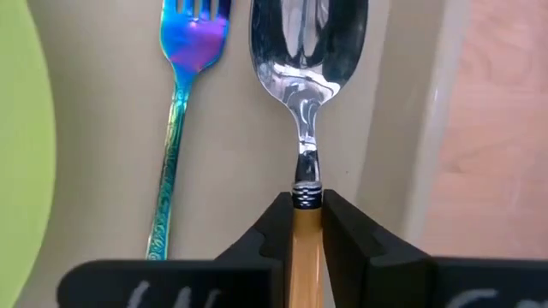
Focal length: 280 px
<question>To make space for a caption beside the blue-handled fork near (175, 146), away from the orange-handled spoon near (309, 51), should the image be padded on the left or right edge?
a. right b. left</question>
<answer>b</answer>
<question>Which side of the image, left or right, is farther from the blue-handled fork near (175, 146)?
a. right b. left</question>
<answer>a</answer>
